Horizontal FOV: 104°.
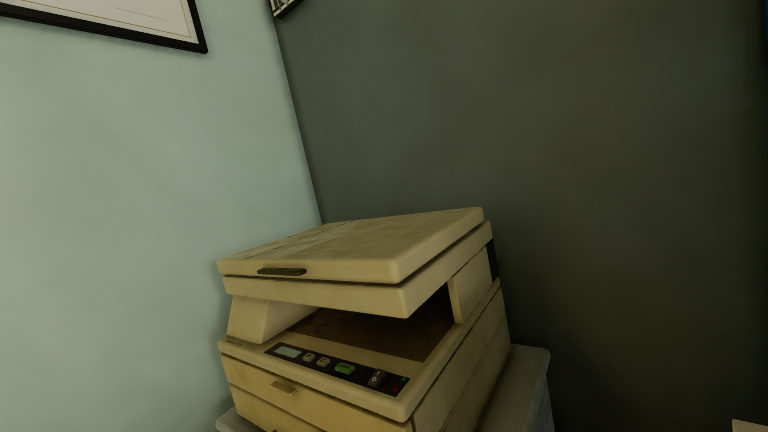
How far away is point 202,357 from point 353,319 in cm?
45.3

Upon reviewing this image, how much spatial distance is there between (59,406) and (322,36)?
1.056 metres

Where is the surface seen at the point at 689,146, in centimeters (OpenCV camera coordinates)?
(52.2, -11.9, 51.8)

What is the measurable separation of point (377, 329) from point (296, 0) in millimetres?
969

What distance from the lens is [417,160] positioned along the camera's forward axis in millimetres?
826

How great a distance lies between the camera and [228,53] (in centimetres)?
89.0

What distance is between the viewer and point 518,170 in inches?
26.90

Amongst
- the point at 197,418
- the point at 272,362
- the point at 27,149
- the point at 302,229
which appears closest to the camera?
the point at 272,362

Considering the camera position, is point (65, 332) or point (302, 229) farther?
point (302, 229)

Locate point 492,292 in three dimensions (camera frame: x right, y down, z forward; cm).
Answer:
(22.5, 15.9, 62.8)

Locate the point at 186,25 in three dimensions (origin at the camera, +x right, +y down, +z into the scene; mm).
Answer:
(-517, -499, 794)

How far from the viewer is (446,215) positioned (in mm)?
601

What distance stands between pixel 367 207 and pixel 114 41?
72.3 centimetres

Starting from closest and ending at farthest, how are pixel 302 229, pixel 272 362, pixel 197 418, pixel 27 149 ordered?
1. pixel 272 362
2. pixel 27 149
3. pixel 197 418
4. pixel 302 229

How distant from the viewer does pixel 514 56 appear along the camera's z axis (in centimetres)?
63.8

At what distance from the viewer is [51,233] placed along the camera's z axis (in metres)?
0.581

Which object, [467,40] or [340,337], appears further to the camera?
[467,40]

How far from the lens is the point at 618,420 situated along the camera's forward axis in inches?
26.74

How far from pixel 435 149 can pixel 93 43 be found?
798 millimetres

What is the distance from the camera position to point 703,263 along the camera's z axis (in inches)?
21.27

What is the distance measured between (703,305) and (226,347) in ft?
2.988

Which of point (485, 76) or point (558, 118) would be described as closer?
point (558, 118)

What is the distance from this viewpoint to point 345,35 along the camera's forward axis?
870 millimetres
